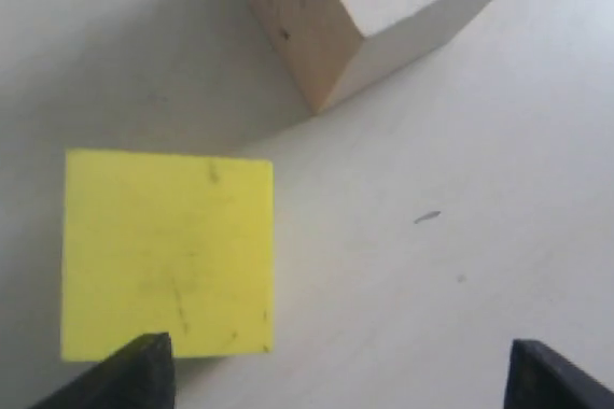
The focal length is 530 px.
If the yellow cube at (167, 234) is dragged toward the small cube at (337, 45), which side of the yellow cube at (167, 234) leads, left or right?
Right.
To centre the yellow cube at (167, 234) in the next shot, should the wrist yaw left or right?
Left.
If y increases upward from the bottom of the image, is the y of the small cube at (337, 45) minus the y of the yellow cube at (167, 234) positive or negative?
Positive.
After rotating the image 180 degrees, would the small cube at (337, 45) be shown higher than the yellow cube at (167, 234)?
No.
